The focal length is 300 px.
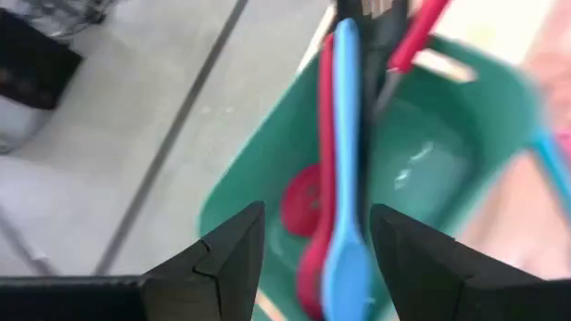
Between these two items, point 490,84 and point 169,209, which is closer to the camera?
point 490,84

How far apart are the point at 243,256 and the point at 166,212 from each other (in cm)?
157.0

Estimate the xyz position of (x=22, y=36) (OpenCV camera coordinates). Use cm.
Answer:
(-159.2, -75.0, 183.4)

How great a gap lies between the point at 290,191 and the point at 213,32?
1660 mm

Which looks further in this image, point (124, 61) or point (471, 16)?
point (124, 61)

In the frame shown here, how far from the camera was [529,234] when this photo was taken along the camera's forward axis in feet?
0.983

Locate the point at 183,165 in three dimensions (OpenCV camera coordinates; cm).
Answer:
(-53.1, 2.7, 156.6)

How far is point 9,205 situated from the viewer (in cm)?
200.3

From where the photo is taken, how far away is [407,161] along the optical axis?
353mm

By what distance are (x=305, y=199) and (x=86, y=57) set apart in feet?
8.140

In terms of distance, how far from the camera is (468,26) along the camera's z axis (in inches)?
15.24

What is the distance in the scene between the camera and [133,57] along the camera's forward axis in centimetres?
198.5

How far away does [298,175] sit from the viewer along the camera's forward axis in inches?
15.10

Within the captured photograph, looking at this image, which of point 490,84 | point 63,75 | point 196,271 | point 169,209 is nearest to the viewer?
point 196,271

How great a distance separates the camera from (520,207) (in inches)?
12.18

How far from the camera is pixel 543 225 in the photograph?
29.8 centimetres

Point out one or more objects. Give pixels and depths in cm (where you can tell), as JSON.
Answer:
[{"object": "red slotted spoon", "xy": [307, 211], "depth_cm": 35.5}, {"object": "blue spoon", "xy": [344, 177]}]

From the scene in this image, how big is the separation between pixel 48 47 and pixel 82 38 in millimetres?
375
